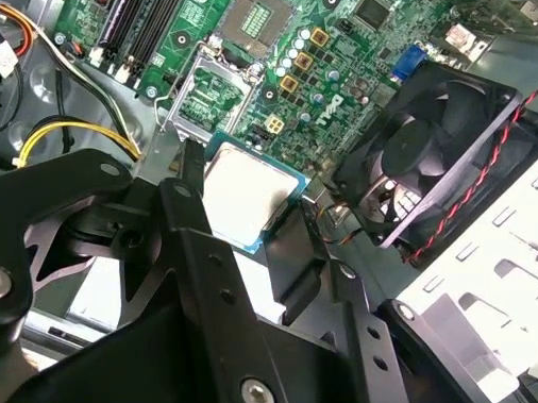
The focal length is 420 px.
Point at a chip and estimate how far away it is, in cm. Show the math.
Location: (257, 15)
Edge pixels: (232, 3), (280, 34)
Size in pixels = √((280 - 232)² + (34 - 3)²) = 57 px
Real size ≈ 3.9 cm
Distance = focal length × real size / size in pixels = 420 × 3.9 / 57 = 28.7 cm
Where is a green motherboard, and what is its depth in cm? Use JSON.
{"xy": [325, 31], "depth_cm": 29.5}
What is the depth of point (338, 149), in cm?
33.7
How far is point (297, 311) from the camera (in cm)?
12.4
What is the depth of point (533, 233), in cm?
38.7
